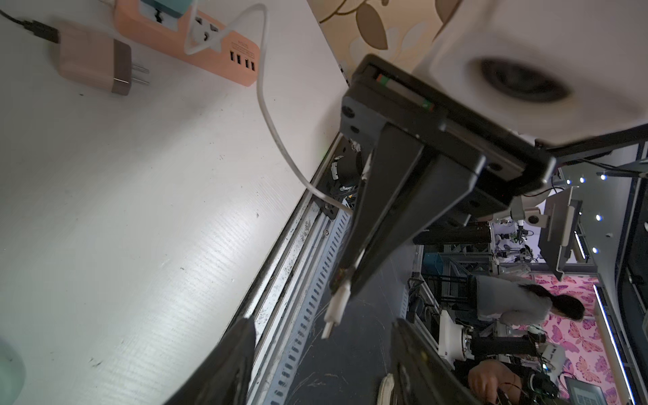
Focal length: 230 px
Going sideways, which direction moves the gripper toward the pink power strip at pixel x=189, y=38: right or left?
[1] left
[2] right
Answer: 1
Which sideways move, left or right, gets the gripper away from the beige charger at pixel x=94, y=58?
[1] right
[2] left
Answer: 1
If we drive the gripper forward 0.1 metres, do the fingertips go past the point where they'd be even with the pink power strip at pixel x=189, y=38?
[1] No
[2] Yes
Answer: 1
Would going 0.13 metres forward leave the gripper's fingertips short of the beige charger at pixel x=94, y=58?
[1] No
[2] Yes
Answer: 2
